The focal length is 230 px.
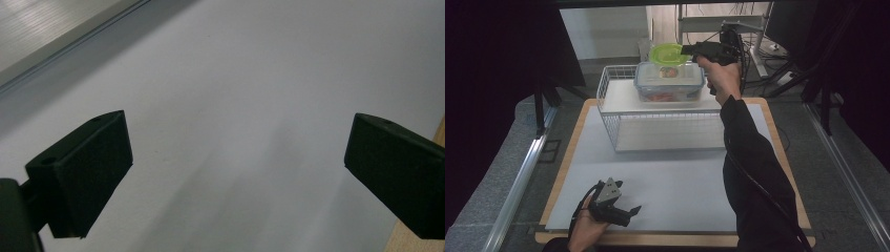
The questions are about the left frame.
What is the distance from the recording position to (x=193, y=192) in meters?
0.133

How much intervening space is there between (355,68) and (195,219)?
16.5cm

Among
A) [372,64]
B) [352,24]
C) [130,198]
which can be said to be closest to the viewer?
[130,198]

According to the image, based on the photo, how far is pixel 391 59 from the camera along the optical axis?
18.6 centimetres

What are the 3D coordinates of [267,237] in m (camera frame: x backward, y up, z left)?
(-0.119, -0.058, -0.023)

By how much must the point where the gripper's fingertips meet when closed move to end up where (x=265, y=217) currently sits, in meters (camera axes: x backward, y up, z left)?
(-0.013, -0.048, -0.014)

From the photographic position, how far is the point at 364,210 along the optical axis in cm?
12.4

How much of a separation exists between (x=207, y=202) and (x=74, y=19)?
0.650ft

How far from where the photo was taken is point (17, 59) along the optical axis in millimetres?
176

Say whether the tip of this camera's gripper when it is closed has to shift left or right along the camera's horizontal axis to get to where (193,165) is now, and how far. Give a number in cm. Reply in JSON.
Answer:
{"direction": "left", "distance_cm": 2.8}

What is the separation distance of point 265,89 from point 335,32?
3.75 inches

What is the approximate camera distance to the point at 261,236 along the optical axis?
0.391 feet

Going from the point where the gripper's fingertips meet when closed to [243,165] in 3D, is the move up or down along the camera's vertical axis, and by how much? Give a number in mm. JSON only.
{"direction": "down", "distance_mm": 22}

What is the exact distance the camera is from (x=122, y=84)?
0.179m

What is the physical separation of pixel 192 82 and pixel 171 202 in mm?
91

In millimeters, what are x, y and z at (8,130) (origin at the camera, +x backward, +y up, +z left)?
(-160, -3, 151)

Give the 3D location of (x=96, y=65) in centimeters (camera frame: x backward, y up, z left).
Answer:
(-19.1, 5.1, 10.7)

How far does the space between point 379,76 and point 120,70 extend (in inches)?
8.16

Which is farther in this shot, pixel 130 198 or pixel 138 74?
pixel 138 74

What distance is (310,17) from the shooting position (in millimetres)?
218

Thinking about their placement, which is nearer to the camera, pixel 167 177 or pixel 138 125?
pixel 167 177

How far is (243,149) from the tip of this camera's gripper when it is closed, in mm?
37

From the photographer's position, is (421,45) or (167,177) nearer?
(167,177)

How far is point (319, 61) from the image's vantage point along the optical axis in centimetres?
18.6

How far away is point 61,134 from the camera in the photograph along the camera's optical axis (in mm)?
157

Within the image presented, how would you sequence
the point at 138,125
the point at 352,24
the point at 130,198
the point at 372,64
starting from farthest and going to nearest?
1. the point at 352,24
2. the point at 372,64
3. the point at 138,125
4. the point at 130,198

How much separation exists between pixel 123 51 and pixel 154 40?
0.029 m
